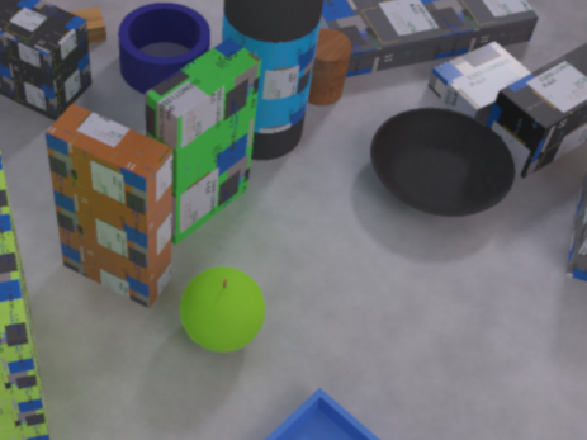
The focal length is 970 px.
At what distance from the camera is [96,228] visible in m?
0.790

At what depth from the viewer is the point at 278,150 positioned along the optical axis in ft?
3.150

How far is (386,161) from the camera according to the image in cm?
96.7

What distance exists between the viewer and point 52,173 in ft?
2.495

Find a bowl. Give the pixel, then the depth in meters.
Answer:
(443,161), 0.984 meters

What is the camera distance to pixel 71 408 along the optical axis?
2.559 feet

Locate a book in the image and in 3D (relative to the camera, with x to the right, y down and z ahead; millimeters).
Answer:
(422,4), at (142, -238, 1085)

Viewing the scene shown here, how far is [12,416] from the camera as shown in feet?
2.215

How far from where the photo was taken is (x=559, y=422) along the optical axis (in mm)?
823

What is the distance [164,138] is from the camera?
31.13 inches
